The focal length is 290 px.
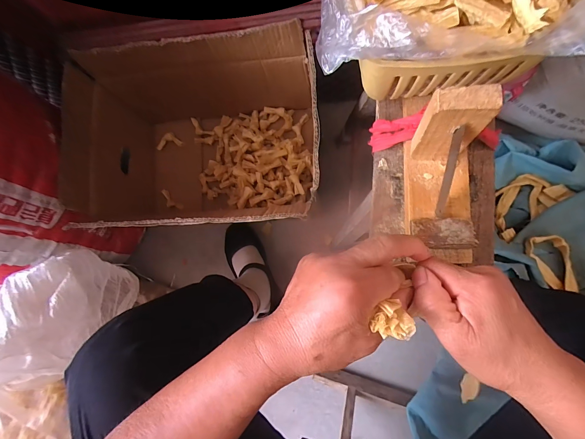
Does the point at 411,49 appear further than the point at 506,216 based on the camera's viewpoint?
No

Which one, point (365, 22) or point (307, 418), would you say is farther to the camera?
point (307, 418)

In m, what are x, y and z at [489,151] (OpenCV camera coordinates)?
(0.213, -0.074, 0.313)

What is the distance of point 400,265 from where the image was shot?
230 millimetres

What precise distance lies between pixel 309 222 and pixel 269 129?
0.250 meters

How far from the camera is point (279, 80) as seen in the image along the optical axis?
0.598 m

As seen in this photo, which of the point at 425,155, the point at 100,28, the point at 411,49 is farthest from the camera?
the point at 100,28

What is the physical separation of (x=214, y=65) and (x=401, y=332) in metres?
0.572

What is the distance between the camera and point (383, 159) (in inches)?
13.04

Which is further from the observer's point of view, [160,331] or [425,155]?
[160,331]

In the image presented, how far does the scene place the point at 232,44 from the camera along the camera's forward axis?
0.491 m

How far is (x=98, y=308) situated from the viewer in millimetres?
448

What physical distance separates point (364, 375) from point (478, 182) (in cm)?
49.7

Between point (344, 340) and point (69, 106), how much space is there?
0.616 meters

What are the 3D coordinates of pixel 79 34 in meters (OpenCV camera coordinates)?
(-0.363, -0.314, 0.492)

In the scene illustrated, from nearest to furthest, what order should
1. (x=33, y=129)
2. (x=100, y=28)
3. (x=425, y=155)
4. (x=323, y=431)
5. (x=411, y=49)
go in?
(x=411, y=49), (x=425, y=155), (x=33, y=129), (x=100, y=28), (x=323, y=431)

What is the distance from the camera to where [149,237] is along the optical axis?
0.721m

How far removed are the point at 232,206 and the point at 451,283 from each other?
50.8 cm

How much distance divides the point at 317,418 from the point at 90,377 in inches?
21.55

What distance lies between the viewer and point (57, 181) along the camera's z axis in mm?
481

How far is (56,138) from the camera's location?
0.488 metres

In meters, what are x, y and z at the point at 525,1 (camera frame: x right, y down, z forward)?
(0.173, -0.162, 0.215)

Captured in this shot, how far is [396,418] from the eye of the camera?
608mm
